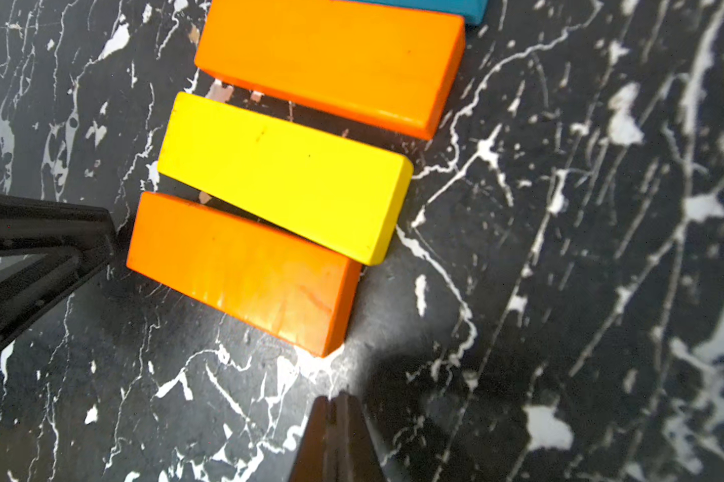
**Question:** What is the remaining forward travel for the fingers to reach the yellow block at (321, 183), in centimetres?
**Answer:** ~2.9 cm

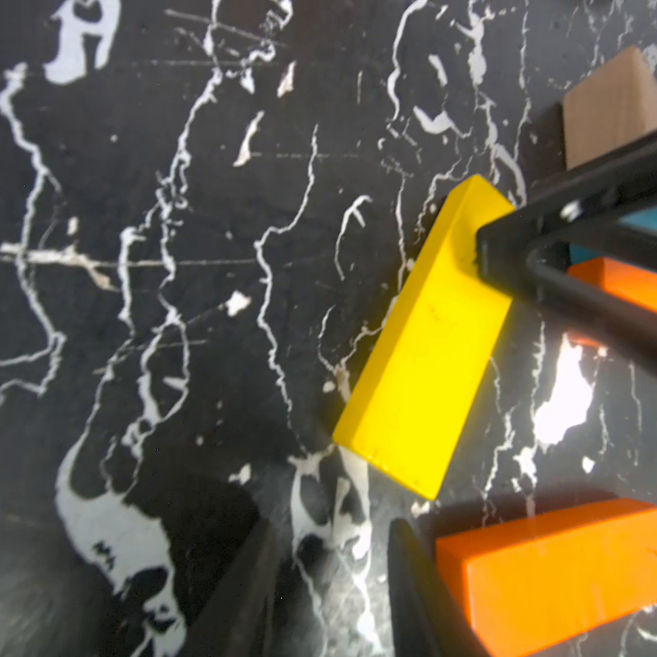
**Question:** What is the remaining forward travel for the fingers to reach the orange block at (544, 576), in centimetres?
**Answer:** ~0.7 cm

